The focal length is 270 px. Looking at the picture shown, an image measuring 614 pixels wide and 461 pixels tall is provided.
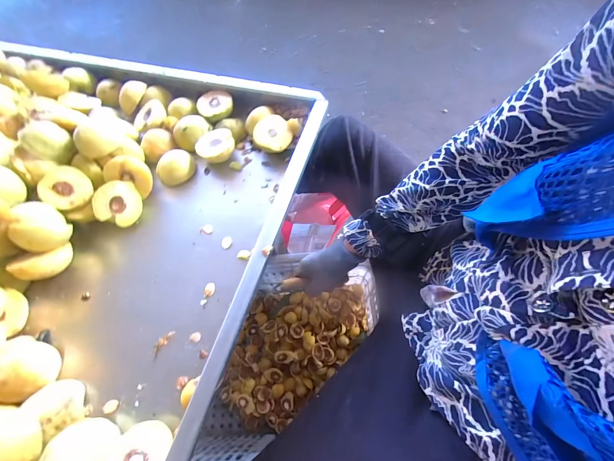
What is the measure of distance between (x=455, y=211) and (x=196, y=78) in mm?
518

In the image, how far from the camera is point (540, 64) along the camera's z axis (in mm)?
1149

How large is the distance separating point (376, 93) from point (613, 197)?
1.04 meters

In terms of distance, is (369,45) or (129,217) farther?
(369,45)

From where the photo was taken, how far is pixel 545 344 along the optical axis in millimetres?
217

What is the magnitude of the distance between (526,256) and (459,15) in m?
1.44

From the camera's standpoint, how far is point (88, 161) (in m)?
0.42

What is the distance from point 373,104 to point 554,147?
881mm

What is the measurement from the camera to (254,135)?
457mm

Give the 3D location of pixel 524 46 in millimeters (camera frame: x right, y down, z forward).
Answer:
(910, -767, 1121)

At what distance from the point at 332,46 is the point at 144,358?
1.29 metres

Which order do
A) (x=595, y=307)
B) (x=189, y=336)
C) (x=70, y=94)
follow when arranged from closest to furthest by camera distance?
(x=595, y=307) → (x=189, y=336) → (x=70, y=94)

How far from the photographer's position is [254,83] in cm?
49.6

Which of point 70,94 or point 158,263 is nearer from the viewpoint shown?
point 158,263

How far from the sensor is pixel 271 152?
48.4 cm

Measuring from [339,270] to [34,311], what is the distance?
458mm

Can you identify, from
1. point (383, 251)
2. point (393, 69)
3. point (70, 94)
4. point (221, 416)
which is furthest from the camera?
point (393, 69)

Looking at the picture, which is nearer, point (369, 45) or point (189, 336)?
point (189, 336)

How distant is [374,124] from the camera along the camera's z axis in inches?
39.57

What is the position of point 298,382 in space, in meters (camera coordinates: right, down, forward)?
(-0.021, 0.359, 0.632)

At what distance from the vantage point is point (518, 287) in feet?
0.79

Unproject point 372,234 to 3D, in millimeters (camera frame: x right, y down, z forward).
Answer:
(96, 5, 393)

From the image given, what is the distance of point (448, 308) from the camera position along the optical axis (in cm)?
31.8
